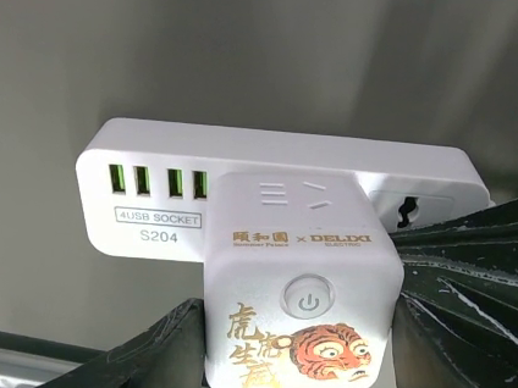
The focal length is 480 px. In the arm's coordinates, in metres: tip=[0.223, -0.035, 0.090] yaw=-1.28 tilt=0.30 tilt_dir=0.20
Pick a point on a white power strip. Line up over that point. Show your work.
White power strip: pixel (147, 173)
Spot straight below the gripper: (298, 309)
Gap right in the picture ~ -0.055 m
Gap up in the picture ~ 0.024 m
Picture right, in the arm's axes = (cos(yaw), sin(yaw)) = (cos(-1.28), sin(-1.28)) = (0.287, -0.958)
Picture up, in the arm's axes = (-sin(yaw), cos(yaw)) = (0.958, 0.287)
Move = gap right * picture right + gap up * picture up = -0.055 * (0.287, -0.958) + 0.024 * (0.958, 0.287) = (0.007, 0.060) m
Goal = tip + move = (0.223, -0.035) + (0.007, 0.060) = (0.230, 0.025) m
Length of the move = sqrt(0.007**2 + 0.060**2) = 0.060 m
Lined up before moving (within 0.02 m)? 0.060 >= 0.02, so no
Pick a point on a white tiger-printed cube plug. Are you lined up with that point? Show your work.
White tiger-printed cube plug: pixel (304, 272)
Spot straight below the gripper: (298, 309)
Gap right in the picture ~ 0.002 m
Gap up in the picture ~ 0.021 m
Picture right, in the arm's axes = (cos(yaw), sin(yaw)) = (cos(-1.28), sin(-1.28)) = (0.287, -0.958)
Picture up, in the arm's axes = (-sin(yaw), cos(yaw)) = (0.958, 0.287)
Move = gap right * picture right + gap up * picture up = 0.002 * (0.287, -0.958) + 0.021 * (0.958, 0.287) = (0.021, 0.004) m
Goal = tip + move = (0.223, -0.035) + (0.021, 0.004) = (0.244, -0.031) m
Length of the move = sqrt(0.021**2 + 0.004**2) = 0.021 m
Lined up (within 0.02 m)? 0.021 >= 0.02, so no
